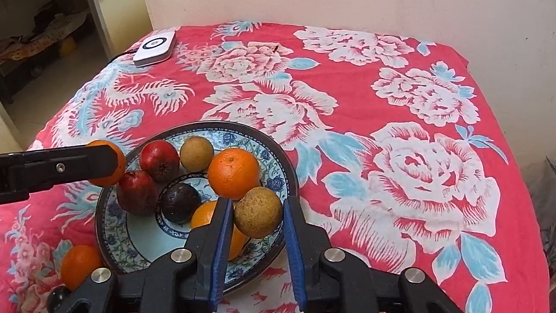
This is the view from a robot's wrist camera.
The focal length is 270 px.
Q: Is the wrinkled red fruit at 159,160's pixel column index in the image higher than the brown fruit at 257,211's?
A: no
Q: If a zoomed-in crop is centered on the wrinkled red fruit at 159,160 and I want it on the brown fruit at 257,211 instead, which way do I slide the crop, right or left?
A: right
Q: Suppose the image is mirrored so that its top and bottom trade places. Is the red floral cloth at 394,143 then on the left or right side?
A: right
Q: With only the camera's flash as light, would the brown fruit at 257,211 receive less flash light than the wrinkled red fruit at 159,160?
A: no
